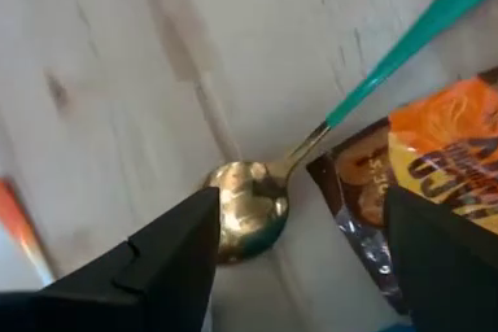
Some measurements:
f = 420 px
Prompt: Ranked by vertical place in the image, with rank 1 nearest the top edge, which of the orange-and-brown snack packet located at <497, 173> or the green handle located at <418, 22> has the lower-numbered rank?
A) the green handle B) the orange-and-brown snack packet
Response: A)

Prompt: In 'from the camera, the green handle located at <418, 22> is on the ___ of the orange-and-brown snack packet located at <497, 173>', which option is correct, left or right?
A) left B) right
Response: A)

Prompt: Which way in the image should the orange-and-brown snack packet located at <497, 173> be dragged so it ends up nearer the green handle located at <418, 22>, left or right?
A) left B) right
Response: A)

